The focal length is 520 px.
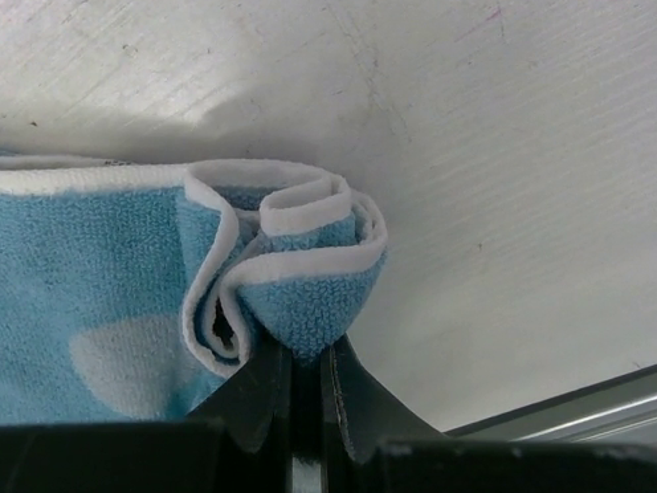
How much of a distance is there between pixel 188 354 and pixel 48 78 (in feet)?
0.29

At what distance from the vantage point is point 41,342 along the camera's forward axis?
165mm

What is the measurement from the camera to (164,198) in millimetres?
143

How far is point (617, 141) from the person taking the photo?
0.462ft

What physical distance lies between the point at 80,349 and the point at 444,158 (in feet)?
0.42

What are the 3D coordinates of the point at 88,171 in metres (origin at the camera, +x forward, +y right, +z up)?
(0.135, -0.063, 0.020)

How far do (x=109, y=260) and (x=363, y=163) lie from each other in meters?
0.08

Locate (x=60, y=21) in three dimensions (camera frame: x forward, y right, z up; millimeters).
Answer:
(117, -60, 50)

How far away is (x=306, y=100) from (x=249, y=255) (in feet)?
0.13

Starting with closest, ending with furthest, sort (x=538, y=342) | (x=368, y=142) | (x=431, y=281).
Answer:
(x=368, y=142) → (x=431, y=281) → (x=538, y=342)

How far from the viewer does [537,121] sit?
13.6 centimetres

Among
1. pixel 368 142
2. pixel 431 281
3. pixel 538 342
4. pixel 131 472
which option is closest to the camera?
pixel 131 472

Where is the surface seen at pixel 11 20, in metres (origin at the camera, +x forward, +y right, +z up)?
(0.116, -0.071, 0.051)

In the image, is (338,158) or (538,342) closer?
(338,158)

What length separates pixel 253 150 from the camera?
0.457 ft

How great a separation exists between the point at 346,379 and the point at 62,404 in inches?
5.15

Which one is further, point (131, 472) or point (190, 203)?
point (190, 203)

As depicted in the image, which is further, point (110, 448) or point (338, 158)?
point (338, 158)

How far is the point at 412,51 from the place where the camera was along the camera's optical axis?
12.4 centimetres

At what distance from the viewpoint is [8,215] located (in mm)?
140

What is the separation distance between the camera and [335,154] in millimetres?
141

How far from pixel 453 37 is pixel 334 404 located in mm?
87

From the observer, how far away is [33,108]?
129 millimetres
